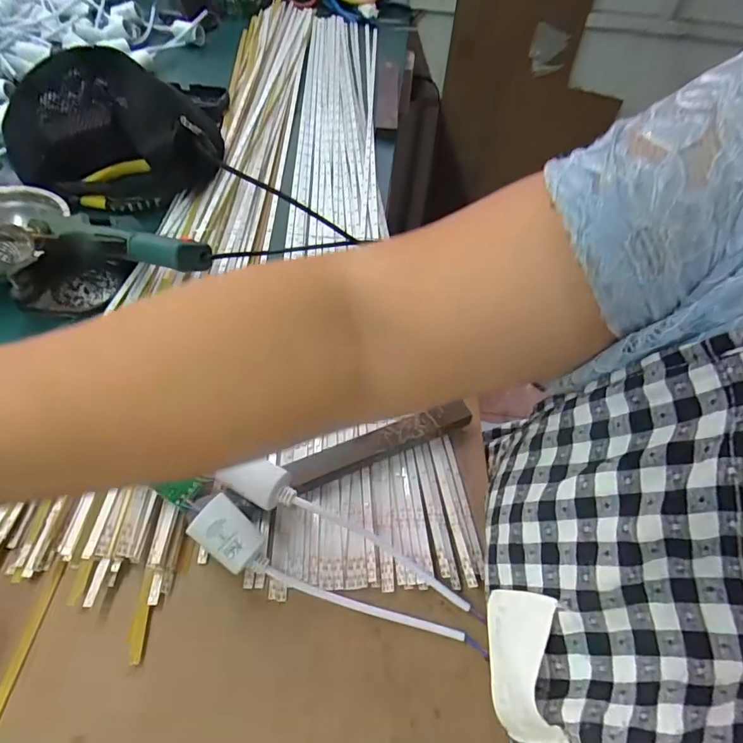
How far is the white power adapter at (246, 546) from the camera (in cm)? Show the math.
Edge pixels: (213, 496), (465, 641)
Real size ≈ 18.6 cm
Apparent size = √((465 − 213)² + (641 − 496)²) = 291 px
Focal length ≈ 470 px
Distance = focal length × real size ÷ apparent size = 470 × 18.6 ÷ 291 = 30.0 cm
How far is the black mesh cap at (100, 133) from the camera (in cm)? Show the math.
Edge pixels: (2, 118), (222, 118)
Real size ≈ 23.9 cm
Apparent size = 222 − 2 = 220 px
Distance = focal length × real size ÷ apparent size = 470 × 23.9 ÷ 220 = 51.1 cm
